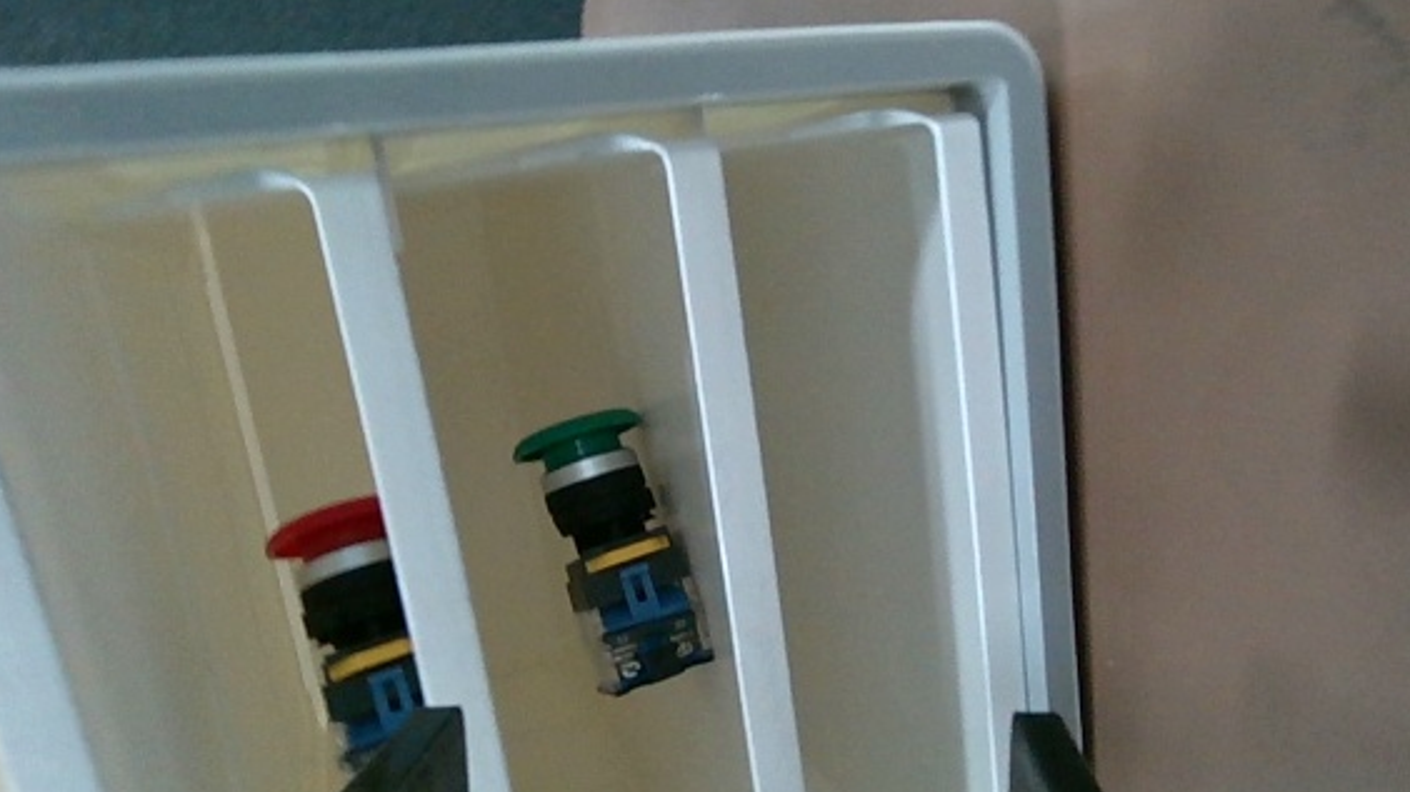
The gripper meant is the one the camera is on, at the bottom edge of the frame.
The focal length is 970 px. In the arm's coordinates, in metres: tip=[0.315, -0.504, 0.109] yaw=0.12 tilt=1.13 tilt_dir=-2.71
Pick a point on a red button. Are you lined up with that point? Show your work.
Red button: pixel (333, 598)
Going straight down, the gripper lands at: (1225, 591)
Gap right in the image ~ -0.142 m
Gap up in the image ~ -0.028 m
Image right, in the arm's axes = (cos(yaw), sin(yaw)) = (cos(0.12), sin(0.12)) = (0.993, 0.120)
Image up, in the arm's axes = (-sin(yaw), cos(yaw)) = (-0.120, 0.993)
Move = gap right * image right + gap up * image up = -0.142 * (0.993, 0.120) + (-0.028) * (-0.120, 0.993) = (-0.138, -0.045) m
New position = tip + move = (0.315, -0.504) + (-0.138, -0.045) = (0.177, -0.549) m
Length of the move = sqrt((-0.138)**2 + (-0.045)**2) = 0.145 m
Lined up (within 0.02 m)? 0.145 >= 0.02, so no
